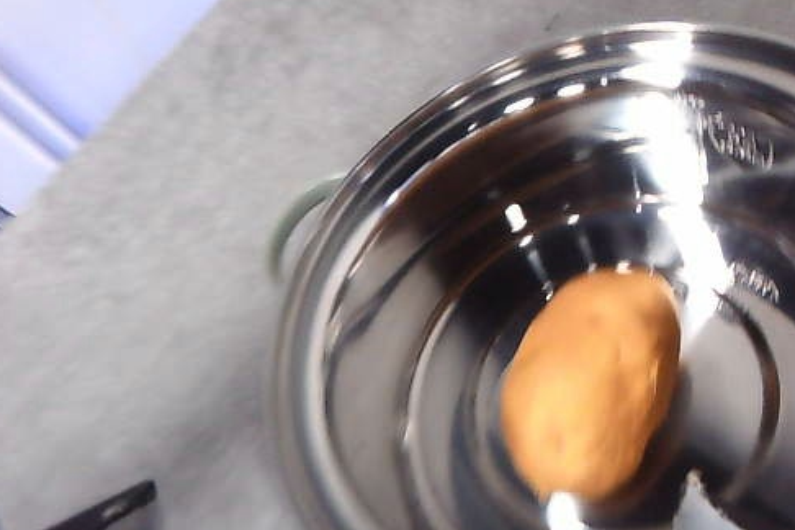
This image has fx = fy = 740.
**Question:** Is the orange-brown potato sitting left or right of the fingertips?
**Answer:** right

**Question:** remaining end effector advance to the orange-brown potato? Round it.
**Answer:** 13 cm

